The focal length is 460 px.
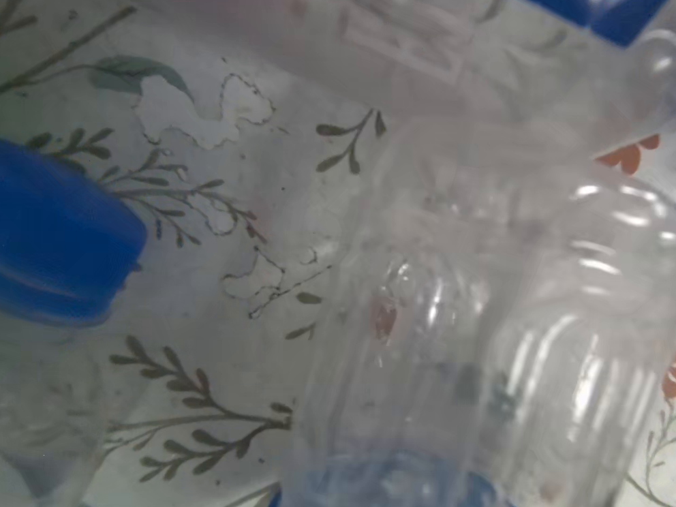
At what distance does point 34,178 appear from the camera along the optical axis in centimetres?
9.3

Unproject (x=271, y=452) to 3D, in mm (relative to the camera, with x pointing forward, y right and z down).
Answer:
(126, -17, 51)

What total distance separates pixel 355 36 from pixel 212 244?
59 mm

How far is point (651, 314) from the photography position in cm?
11.7

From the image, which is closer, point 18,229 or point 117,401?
point 18,229

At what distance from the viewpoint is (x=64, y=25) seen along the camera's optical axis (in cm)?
11.9

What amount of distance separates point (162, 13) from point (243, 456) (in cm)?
10.3

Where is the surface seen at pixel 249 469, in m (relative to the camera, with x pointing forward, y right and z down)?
(0.127, -0.023, 0.055)

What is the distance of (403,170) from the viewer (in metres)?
0.117

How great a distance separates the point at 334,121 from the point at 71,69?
0.193 ft

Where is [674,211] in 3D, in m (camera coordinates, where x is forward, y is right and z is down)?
(0.114, 0.093, -0.011)

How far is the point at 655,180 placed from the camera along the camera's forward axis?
11.3 centimetres

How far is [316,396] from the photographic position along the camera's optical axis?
0.123 metres

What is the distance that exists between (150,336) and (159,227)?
26mm

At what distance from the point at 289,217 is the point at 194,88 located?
1.36 inches

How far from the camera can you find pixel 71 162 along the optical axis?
0.399 ft

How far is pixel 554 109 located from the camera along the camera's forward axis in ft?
0.372

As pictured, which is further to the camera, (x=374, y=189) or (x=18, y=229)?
(x=374, y=189)

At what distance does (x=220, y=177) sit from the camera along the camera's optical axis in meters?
0.120

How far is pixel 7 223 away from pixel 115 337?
4.4 cm
